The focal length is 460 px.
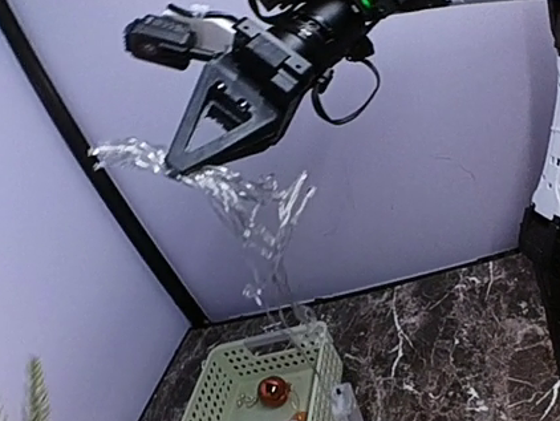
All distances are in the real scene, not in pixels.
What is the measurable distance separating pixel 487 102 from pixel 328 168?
0.938 feet

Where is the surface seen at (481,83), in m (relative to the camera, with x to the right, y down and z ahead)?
(0.299, -0.192, 0.618)

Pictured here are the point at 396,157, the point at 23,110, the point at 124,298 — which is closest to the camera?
the point at 396,157

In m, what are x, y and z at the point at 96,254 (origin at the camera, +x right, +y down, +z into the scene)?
(-0.368, 0.086, 0.859)

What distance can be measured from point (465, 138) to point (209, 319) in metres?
0.705

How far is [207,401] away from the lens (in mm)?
644

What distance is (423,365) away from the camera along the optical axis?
1.886ft

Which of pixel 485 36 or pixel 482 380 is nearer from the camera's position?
pixel 482 380

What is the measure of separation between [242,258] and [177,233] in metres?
0.150

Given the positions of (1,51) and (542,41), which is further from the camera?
(1,51)

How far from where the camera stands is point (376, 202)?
0.778 m

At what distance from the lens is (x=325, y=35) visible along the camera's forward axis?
1.084 feet

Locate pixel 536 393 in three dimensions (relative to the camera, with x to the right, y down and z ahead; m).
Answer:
(0.297, 0.212, 0.441)

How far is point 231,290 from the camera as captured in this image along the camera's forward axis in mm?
994

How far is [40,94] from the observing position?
2.696ft

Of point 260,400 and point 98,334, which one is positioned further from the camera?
point 98,334

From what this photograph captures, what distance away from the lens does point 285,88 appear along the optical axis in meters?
0.284

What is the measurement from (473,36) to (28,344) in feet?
2.786

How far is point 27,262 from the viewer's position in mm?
713

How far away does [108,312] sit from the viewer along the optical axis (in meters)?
0.838

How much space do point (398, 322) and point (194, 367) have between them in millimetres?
409

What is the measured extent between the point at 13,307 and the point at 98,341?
7.47 inches

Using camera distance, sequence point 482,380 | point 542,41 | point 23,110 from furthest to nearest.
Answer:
point 23,110 > point 542,41 > point 482,380
